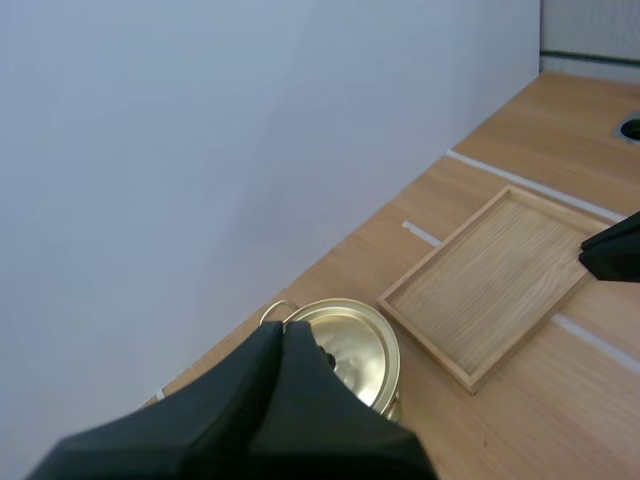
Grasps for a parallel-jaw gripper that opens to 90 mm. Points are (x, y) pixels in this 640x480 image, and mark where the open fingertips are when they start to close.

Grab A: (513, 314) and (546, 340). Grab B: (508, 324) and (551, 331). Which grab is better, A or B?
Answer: A

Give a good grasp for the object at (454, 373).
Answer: [[534, 302], [559, 318]]

